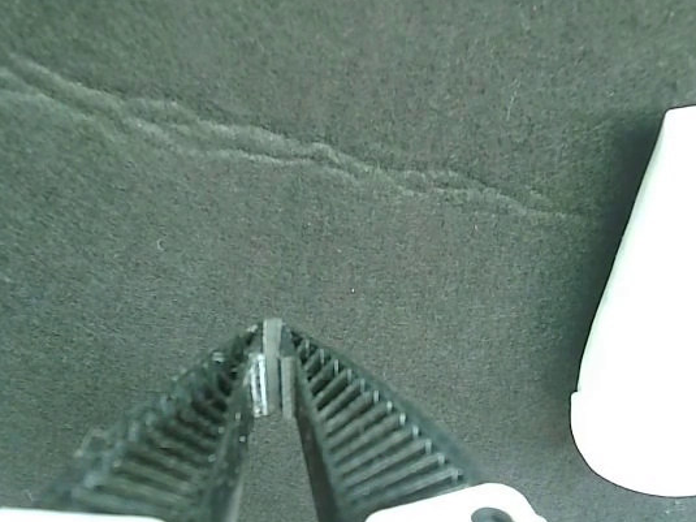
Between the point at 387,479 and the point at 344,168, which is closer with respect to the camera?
the point at 387,479

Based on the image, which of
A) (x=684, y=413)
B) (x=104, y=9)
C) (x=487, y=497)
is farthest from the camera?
(x=684, y=413)

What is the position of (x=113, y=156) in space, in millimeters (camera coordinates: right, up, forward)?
(-69, 31, 173)

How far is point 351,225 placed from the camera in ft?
0.627

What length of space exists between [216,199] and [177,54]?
4.4 cm

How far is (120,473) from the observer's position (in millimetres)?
84

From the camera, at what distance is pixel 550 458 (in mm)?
255

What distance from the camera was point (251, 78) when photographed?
16.6 cm

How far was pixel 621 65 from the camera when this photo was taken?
6.91 inches

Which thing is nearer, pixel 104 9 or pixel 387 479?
pixel 387 479

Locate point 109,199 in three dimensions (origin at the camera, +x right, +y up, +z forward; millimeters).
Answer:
(-73, 19, 179)

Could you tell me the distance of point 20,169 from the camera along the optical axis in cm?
17.2

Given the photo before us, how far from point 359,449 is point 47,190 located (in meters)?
0.134

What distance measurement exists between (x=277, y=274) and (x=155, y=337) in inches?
1.95

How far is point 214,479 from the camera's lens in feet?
0.283

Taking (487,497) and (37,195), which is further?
(37,195)

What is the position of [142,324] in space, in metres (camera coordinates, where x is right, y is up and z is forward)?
(-0.071, -0.022, 0.202)

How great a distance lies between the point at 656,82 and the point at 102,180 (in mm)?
168

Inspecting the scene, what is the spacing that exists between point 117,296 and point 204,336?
32 mm

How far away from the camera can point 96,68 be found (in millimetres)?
161

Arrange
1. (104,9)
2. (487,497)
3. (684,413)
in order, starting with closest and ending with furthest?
(487,497)
(104,9)
(684,413)

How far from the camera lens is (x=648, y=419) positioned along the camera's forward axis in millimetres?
228

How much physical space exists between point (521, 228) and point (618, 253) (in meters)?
0.037
